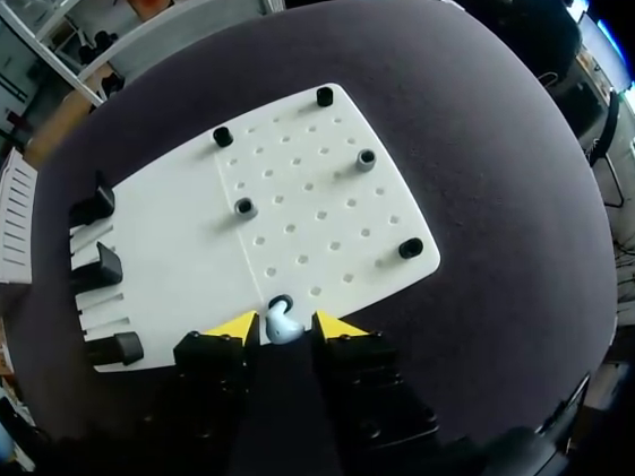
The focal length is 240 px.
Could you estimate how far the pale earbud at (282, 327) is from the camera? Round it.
Approximately 10cm.
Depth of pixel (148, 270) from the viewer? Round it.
14cm.
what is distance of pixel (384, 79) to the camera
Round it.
Roughly 17cm.
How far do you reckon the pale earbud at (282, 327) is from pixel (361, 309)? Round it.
approx 6cm
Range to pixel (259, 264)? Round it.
The camera is 14cm from pixel (259, 264).
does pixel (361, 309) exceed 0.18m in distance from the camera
no
